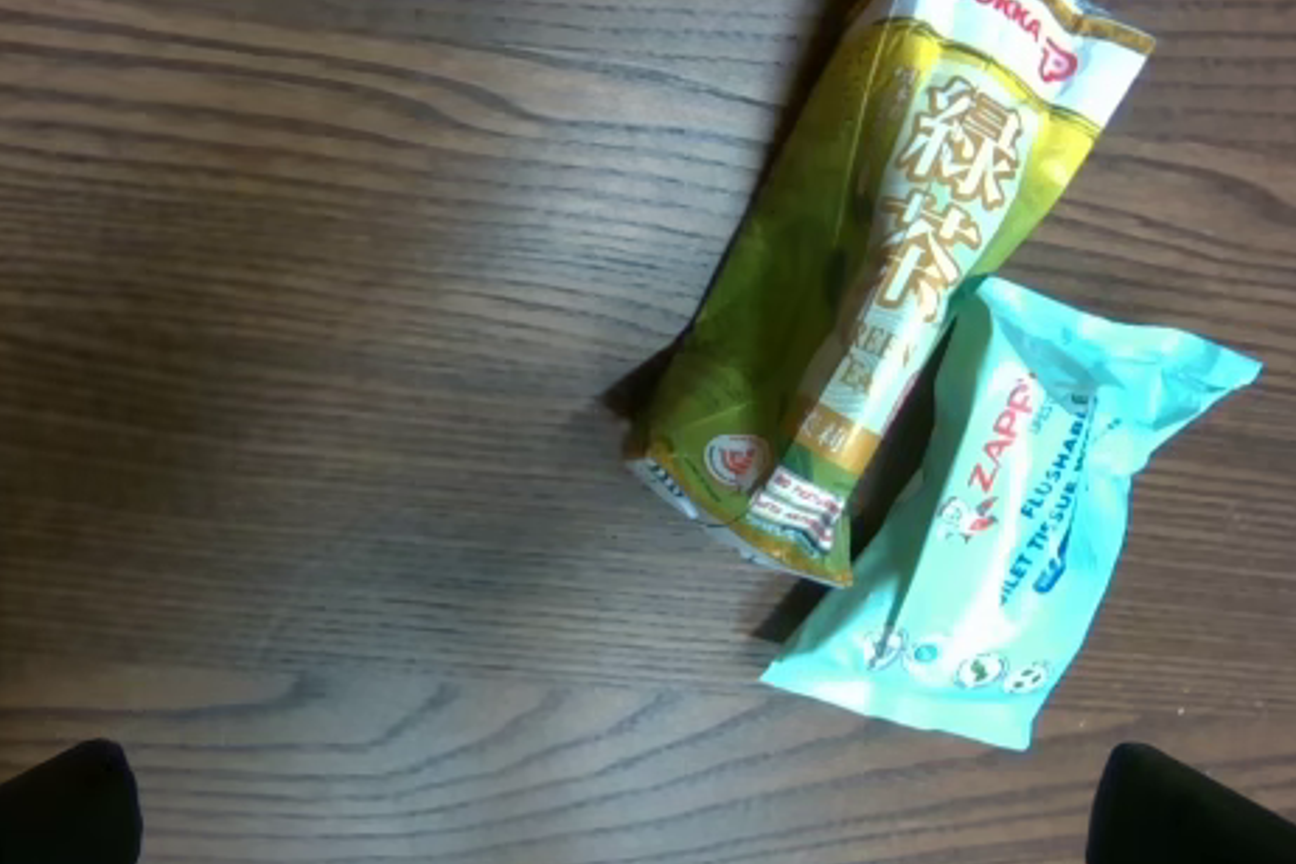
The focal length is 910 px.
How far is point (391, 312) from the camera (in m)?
0.223
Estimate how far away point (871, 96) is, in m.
0.181
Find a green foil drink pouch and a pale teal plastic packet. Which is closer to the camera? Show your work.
Green foil drink pouch: at (890, 273), depth ≈ 17.3 cm
Pale teal plastic packet: at (1016, 525), depth ≈ 21.9 cm
Compare the depths: 17.3 < 21.9
Answer: green foil drink pouch
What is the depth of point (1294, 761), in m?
0.294
